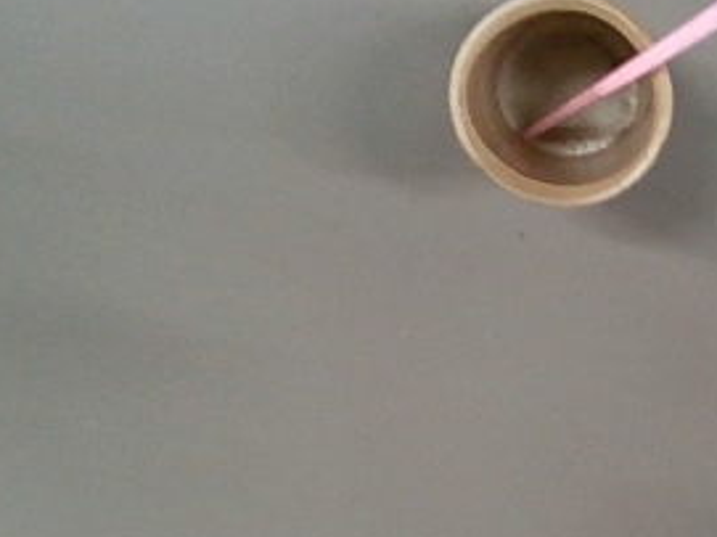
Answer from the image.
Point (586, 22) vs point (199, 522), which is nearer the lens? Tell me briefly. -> For point (586, 22) versus point (199, 522), closer to the camera is point (586, 22).
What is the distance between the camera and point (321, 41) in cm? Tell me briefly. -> Point (321, 41) sits 52.7 centimeters from the camera.
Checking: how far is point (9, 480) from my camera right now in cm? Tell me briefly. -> The distance from the camera to point (9, 480) is 62.3 centimeters.
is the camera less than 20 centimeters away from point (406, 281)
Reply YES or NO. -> NO
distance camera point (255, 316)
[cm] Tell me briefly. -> Relative to the camera, point (255, 316) sits at a depth of 56.7 centimeters.
